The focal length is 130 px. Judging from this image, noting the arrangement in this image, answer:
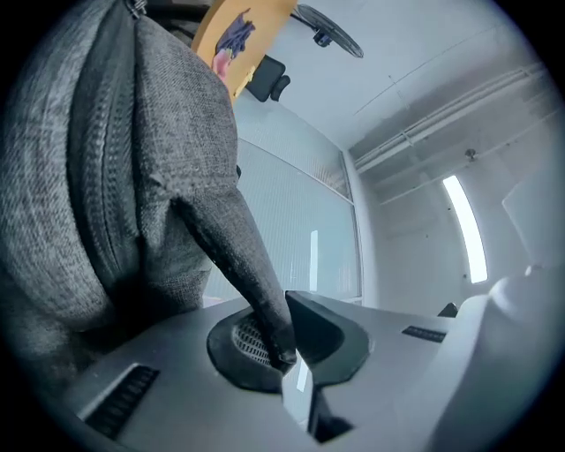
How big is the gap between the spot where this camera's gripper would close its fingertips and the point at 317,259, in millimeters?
961

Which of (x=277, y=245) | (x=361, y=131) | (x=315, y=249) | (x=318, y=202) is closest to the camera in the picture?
(x=277, y=245)

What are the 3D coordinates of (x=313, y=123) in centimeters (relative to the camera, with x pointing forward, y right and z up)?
(169.8, 46.2, 153.7)

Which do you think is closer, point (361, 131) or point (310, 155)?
point (310, 155)

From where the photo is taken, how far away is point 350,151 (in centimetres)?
214.2

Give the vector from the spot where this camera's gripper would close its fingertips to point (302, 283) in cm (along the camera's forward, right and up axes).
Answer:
(76.0, 12.4, -35.5)

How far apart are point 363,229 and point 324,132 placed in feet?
5.303

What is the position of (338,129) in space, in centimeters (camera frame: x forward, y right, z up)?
(177.1, 88.4, 152.9)

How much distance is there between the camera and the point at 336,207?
1361 millimetres

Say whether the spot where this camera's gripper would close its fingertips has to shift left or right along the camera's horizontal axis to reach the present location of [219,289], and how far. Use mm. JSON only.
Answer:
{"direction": "left", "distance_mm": 327}

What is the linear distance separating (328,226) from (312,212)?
232mm

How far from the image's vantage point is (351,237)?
4.549 feet

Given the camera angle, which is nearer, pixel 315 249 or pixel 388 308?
pixel 315 249

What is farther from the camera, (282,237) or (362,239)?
(362,239)

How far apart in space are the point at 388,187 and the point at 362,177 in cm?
55.8

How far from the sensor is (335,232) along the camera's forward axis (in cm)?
123.3

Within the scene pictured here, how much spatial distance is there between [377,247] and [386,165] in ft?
5.035

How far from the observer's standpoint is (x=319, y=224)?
112.2 cm

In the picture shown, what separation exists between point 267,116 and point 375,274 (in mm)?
2320

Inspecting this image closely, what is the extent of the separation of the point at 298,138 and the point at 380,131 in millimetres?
1659

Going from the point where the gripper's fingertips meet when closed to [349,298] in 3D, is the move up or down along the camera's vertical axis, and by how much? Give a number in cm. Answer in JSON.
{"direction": "down", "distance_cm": 65.8}

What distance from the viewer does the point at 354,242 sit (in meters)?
1.397

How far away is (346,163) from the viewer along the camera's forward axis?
187.1 cm

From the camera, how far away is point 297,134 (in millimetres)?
1368

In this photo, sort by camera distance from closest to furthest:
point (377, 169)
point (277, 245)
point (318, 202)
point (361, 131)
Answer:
1. point (277, 245)
2. point (318, 202)
3. point (361, 131)
4. point (377, 169)

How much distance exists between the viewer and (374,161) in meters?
1.759

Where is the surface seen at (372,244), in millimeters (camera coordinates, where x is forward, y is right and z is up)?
(1640, 1234, -269)
